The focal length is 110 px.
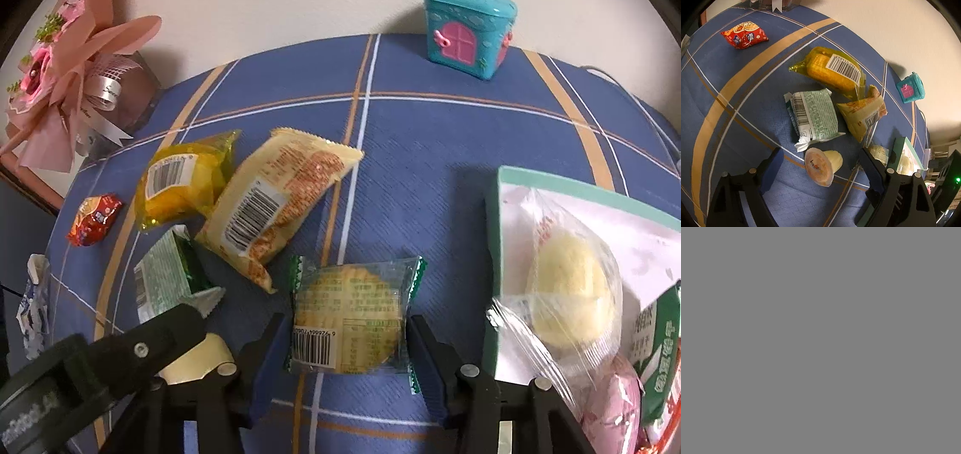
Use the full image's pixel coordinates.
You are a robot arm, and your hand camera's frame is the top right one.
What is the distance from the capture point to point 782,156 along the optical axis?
0.362 ft

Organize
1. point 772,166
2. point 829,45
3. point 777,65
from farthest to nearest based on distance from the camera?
point 829,45, point 777,65, point 772,166

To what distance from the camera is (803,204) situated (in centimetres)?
11.4

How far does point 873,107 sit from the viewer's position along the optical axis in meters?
0.141

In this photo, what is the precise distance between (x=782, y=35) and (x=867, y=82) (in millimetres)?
200

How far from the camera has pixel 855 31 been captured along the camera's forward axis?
0.250 meters

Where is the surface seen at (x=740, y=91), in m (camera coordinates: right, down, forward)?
(-0.107, -0.038, 0.111)

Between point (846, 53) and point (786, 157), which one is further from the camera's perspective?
point (846, 53)

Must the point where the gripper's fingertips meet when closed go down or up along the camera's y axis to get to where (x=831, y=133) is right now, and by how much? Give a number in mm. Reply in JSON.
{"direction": "up", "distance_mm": 19}

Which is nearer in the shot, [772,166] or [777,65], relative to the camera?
[772,166]

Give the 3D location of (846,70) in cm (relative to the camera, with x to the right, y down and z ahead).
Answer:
(3.3, -6.1, 12.1)

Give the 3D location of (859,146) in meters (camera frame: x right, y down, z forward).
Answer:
(0.065, 0.044, 0.166)

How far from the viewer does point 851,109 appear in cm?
13.9

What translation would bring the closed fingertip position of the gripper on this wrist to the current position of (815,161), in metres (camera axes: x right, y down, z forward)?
(-0.005, 0.011, -0.017)

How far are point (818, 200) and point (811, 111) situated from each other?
126 mm

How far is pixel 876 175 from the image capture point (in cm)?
7.0

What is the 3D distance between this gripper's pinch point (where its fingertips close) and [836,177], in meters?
0.056

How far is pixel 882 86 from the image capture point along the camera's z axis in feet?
0.750

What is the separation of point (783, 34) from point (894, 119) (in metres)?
0.320

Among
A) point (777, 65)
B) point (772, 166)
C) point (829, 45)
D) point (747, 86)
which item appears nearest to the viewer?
point (772, 166)

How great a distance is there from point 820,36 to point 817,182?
0.896ft

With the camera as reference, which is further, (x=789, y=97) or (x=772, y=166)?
(x=789, y=97)

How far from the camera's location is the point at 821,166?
0.108 meters

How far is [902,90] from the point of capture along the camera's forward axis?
0.831ft

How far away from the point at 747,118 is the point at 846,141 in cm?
14.1

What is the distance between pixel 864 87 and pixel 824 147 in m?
0.103

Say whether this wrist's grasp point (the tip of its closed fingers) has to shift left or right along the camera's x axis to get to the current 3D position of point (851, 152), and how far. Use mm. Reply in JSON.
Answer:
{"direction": "right", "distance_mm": 48}
